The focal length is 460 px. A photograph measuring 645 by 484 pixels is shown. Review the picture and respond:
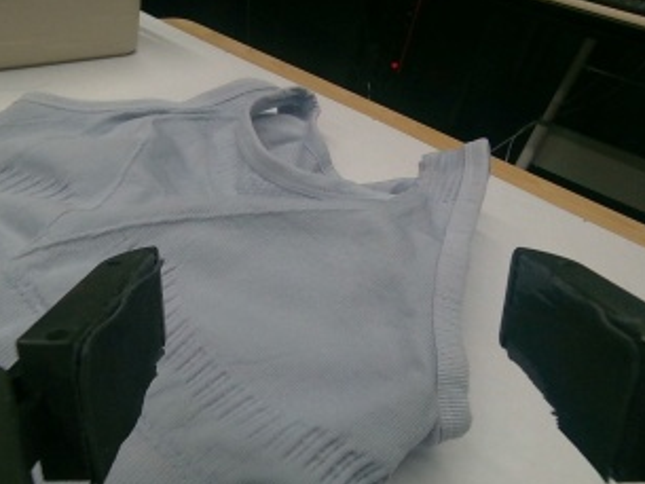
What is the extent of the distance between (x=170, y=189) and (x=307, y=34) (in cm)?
145.2

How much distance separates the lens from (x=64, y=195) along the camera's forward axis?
8.25 inches

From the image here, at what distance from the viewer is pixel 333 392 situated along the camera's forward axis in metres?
0.16

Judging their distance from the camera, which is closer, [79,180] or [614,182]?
[79,180]

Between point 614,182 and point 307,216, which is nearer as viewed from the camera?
point 307,216

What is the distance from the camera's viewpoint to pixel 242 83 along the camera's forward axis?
34.2 cm

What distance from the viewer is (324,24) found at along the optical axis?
1.51 m

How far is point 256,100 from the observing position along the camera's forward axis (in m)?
0.32

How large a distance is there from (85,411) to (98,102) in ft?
0.94

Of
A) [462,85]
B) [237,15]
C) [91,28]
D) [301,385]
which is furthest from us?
[462,85]

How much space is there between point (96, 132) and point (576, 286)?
11.24 inches

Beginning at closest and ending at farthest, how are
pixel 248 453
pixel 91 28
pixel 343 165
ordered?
pixel 248 453, pixel 343 165, pixel 91 28

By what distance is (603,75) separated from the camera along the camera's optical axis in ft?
4.68

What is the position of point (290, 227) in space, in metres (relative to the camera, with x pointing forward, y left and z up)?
(0.205, 0.015, 0.007)

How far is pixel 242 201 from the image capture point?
0.21 m

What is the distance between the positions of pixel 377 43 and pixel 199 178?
1.74m

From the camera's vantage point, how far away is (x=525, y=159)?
1.61 m

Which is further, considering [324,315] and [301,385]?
[324,315]

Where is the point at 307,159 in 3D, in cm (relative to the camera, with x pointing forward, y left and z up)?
(32.7, 1.1, 5.9)

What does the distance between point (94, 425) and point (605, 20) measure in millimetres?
1115

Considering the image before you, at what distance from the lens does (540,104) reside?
154.5 cm

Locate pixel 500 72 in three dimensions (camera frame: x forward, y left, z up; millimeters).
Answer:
(1569, -588, 564)

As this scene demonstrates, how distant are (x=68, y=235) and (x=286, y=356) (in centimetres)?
10.2
